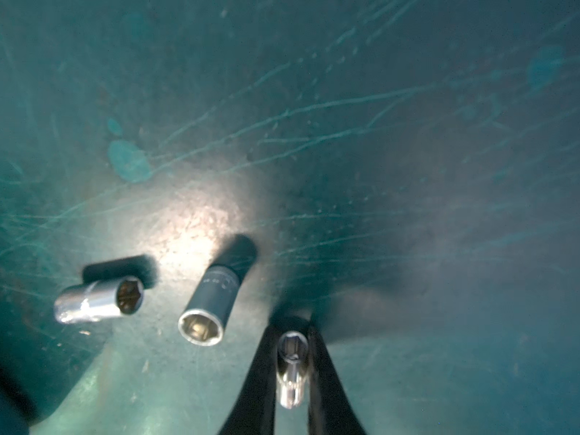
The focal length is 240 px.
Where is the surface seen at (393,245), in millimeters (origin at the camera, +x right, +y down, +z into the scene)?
(32, 8, 77)

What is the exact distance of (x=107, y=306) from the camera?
0.078 meters

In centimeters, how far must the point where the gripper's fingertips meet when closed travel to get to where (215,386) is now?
4.5

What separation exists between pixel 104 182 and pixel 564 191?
131 millimetres

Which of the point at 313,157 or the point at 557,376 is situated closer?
the point at 313,157

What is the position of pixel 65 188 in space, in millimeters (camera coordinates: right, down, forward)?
(-72, -9, 74)

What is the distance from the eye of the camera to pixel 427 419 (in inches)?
4.43

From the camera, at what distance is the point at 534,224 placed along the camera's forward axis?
7.3 centimetres

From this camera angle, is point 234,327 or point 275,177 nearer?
point 275,177

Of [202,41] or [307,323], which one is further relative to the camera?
[307,323]

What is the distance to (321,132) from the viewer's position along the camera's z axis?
2.53 inches

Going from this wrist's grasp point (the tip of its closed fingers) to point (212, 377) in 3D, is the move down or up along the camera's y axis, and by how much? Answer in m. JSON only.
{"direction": "down", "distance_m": 0.018}

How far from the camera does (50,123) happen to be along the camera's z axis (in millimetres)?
66

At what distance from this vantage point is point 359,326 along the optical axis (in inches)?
3.61

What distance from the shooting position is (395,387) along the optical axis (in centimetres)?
10.5

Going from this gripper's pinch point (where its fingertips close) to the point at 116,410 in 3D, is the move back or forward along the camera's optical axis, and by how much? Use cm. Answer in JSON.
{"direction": "forward", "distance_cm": 2.9}

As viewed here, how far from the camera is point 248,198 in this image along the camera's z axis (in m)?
0.073

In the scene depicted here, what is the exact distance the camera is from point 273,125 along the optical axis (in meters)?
0.064

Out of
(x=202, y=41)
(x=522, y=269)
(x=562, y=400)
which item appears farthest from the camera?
(x=562, y=400)

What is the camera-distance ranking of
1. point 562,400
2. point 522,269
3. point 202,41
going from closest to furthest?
point 202,41 → point 522,269 → point 562,400

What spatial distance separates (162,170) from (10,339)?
11.5cm

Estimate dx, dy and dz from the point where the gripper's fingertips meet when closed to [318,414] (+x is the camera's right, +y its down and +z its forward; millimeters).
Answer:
(6, 0, -30)

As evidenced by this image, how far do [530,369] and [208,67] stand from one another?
0.477 ft

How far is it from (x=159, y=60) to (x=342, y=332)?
9.9 cm

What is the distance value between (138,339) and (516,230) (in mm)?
140

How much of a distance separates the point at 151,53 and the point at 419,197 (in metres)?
0.079

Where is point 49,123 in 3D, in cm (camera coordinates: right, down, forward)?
(-6.9, -2.5, 6.6)
